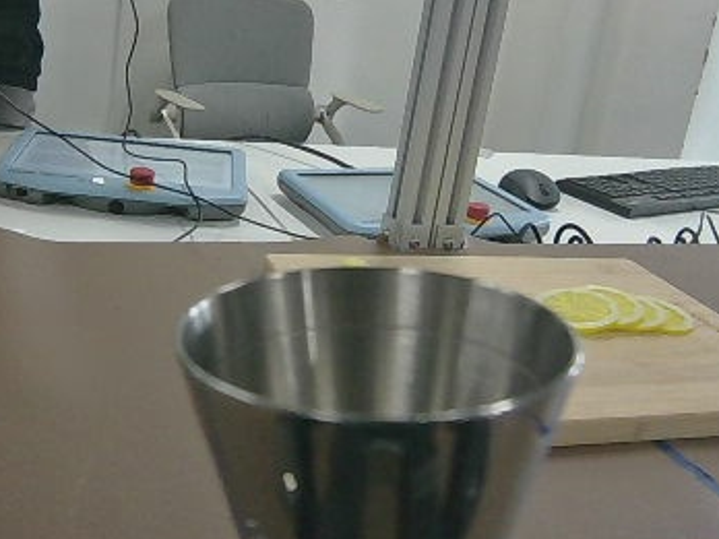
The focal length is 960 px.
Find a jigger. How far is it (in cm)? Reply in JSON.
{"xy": [358, 445], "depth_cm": 9.7}
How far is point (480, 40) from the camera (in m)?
0.752
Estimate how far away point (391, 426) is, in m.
0.097
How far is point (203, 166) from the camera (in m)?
1.220
